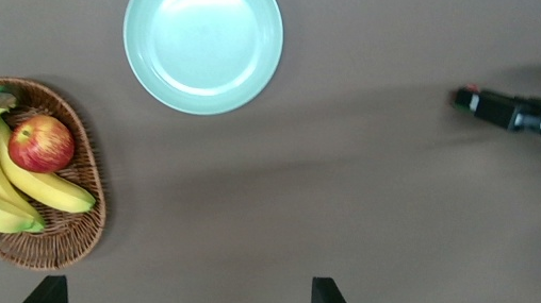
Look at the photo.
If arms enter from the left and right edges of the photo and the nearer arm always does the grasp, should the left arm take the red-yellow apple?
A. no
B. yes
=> B
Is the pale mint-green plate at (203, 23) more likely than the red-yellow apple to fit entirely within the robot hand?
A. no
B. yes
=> A
